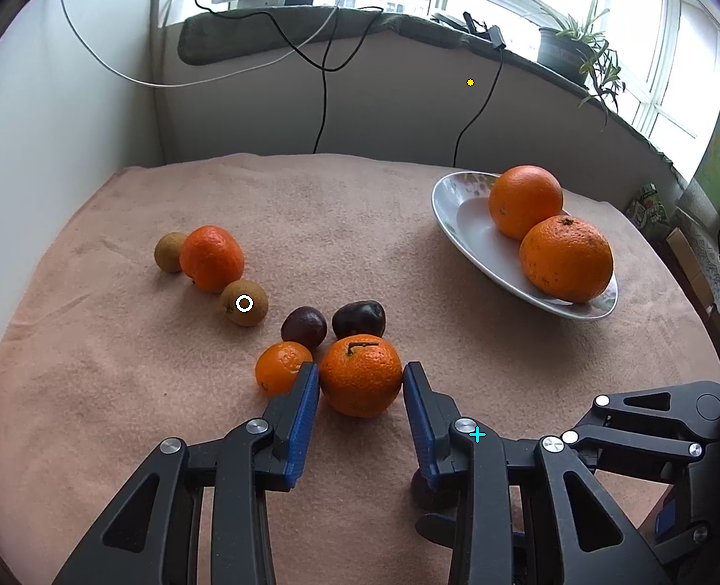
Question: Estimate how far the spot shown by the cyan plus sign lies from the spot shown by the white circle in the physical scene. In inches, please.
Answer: around 4.8 in

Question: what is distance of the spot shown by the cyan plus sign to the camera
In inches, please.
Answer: around 2.9 in

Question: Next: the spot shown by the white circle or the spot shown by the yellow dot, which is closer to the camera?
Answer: the spot shown by the white circle

